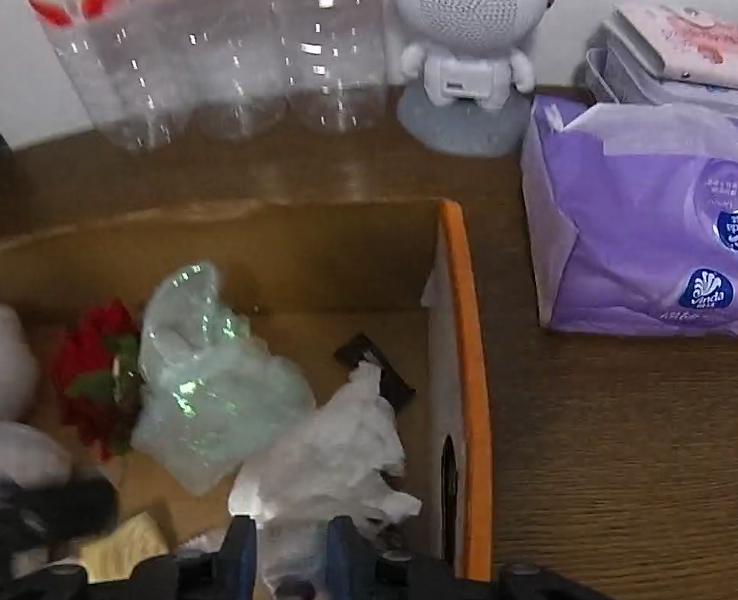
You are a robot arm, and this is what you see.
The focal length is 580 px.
Tell me the distance from the camera to the point at <87, 63>. [cm] No need to be exact. Answer: about 29 cm
If you measured straight from the point at <550, 242> to the point at <87, 63> with a ruler, what would you get in cm? No need to be exact. Answer: about 27 cm
Report the point-to-point distance between the point at <440, 194> and the point at <123, 327>. [cm] No need to be exact. Answer: about 18 cm
